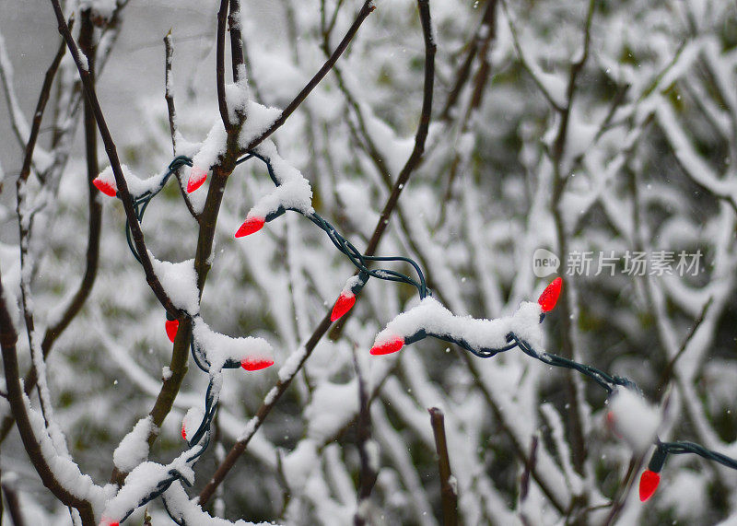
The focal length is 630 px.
Taking its longest dimension, the thin twig seen at column 173, row 114 measures about 21 cm.
At full length, the clump of snow seen at column 464, row 324 measures close to 13 cm.
The z-distance from the camera to the clump of snow seen at column 464, row 324 is 54 cm.
